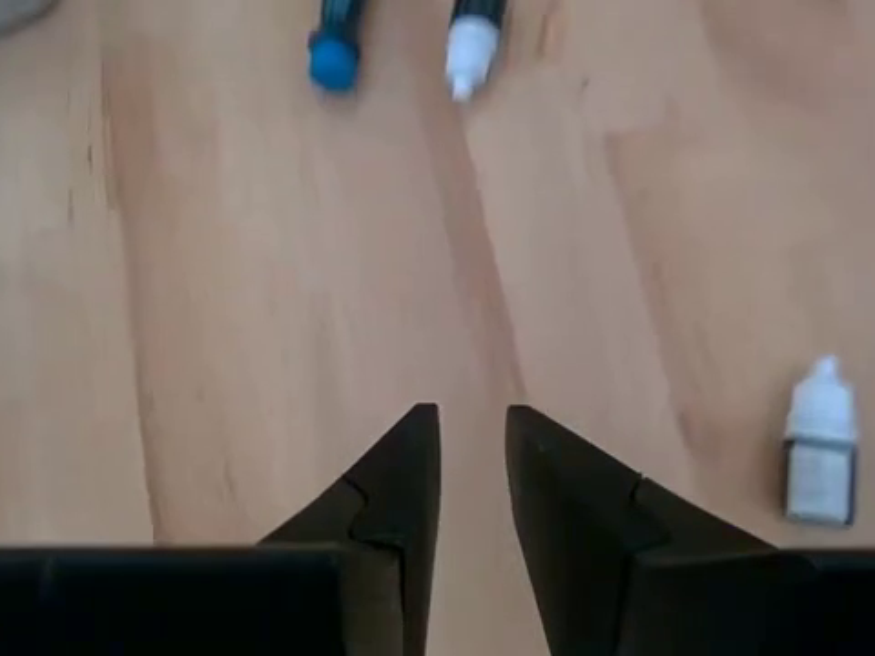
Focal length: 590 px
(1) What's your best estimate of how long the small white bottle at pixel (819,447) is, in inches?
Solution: Best guess, 1.9 inches.
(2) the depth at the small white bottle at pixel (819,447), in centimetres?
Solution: Approximately 16.8 centimetres.
